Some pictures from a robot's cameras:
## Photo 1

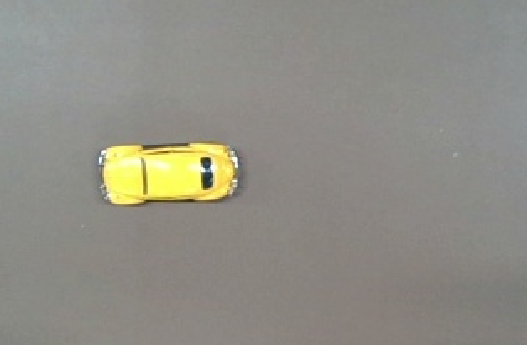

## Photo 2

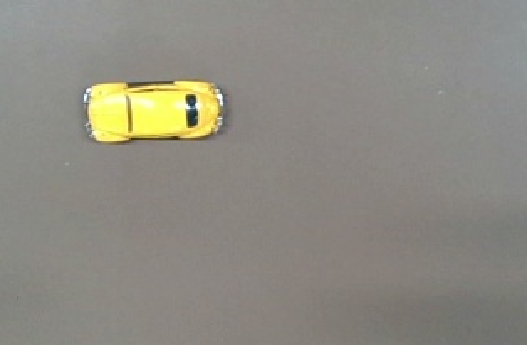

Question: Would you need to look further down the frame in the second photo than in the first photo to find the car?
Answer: no

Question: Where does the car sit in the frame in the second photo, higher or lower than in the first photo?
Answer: higher

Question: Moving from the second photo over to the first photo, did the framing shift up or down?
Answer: up

